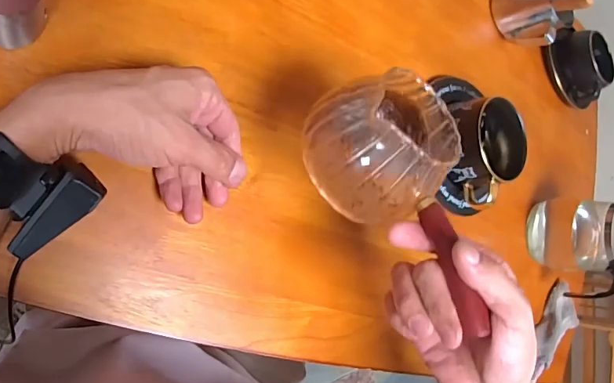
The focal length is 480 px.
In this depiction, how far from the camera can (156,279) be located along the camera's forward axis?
1.122ft

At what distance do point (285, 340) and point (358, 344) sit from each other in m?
0.08

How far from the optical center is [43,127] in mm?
235

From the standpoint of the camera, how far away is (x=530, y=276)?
574 mm

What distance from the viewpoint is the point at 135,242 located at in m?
0.33

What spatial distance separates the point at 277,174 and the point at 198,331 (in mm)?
140

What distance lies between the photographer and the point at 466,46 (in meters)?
0.53

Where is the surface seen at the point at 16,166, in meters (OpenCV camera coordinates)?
(-0.163, -0.017, 0.237)

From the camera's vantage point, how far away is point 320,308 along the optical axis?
1.330ft

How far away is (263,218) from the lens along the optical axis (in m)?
0.39

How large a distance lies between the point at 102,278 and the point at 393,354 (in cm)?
28.3

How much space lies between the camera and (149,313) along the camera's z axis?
337mm

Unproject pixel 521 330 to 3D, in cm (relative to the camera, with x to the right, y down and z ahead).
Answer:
(13.0, 7.9, 25.9)

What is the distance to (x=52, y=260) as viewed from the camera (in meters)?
0.30

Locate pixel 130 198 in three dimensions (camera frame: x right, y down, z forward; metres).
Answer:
(-0.127, 0.004, 0.333)

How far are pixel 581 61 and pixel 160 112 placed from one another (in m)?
0.60
